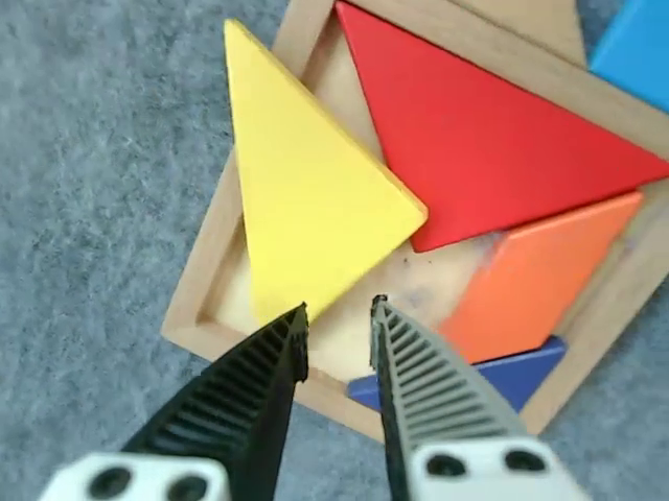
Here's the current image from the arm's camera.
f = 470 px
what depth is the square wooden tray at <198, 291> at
~5.7 inches

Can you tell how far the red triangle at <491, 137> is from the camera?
~4.6 inches

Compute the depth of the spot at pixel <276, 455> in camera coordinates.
~4.1 inches

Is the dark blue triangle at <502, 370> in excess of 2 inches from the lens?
yes

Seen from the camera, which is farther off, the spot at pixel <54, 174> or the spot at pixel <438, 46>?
the spot at pixel <54, 174>

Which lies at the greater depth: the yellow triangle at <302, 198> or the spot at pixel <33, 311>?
the spot at pixel <33, 311>

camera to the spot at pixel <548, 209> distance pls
~4.8 inches

